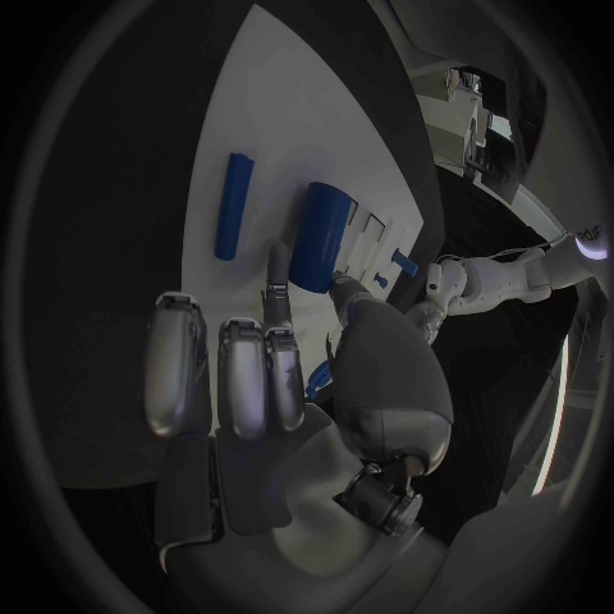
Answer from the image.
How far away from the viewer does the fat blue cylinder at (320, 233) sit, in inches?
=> About 4.2 in from the camera.
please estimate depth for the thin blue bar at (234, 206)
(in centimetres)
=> Maybe 8.8 cm.
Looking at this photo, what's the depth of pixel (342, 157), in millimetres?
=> Approximately 126 mm.
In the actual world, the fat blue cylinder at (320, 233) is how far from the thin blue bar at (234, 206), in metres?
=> Approximately 0.054 m.
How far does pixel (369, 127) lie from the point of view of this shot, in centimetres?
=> 12.4 cm or so.
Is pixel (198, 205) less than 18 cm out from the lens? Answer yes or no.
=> Yes
